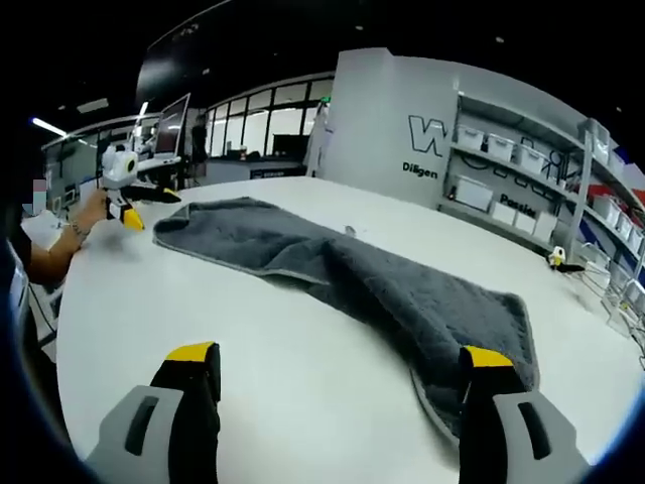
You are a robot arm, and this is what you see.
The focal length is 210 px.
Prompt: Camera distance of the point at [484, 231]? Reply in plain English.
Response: Its depth is about 75.0 cm.

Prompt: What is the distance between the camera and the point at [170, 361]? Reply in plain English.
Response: Its depth is about 6.5 cm.

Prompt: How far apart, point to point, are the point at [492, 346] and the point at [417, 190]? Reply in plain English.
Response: About 258.0 cm, straight-line.

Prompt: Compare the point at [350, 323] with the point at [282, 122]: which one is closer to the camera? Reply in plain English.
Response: the point at [350, 323]

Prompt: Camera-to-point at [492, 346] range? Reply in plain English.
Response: The point at [492, 346] sits about 17.6 cm away.

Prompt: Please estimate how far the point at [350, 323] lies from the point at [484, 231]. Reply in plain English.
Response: Straight line: 84.2 cm.

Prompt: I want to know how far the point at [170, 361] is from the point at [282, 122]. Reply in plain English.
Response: The distance is about 478.5 cm.

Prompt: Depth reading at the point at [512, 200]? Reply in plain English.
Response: 179.2 cm.

